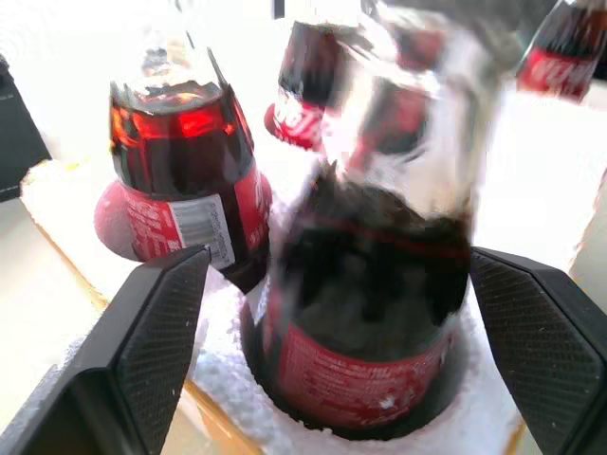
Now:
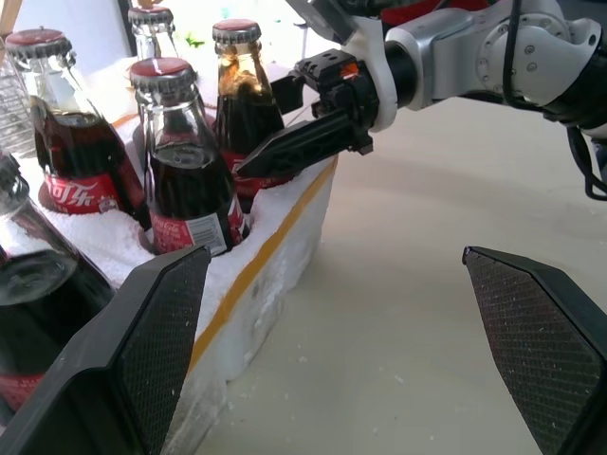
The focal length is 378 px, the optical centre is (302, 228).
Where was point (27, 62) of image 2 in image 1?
out of view
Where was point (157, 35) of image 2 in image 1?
out of view
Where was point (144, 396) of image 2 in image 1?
on the gripper
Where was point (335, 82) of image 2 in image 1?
out of view
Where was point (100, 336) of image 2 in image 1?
on the gripper
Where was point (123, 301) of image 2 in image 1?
on the gripper
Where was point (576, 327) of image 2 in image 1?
on the gripper
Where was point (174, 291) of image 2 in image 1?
on the gripper
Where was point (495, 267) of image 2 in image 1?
on the gripper
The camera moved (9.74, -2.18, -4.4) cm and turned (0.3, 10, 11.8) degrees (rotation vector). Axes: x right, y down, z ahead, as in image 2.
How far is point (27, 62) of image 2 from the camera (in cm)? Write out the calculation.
Same point in image 1: out of view, so can't triangulate
Depth by eye ≈ 18.6 cm
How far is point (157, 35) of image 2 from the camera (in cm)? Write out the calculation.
Same point in image 1: out of view, so can't triangulate
Depth by eye ≈ 24.6 cm
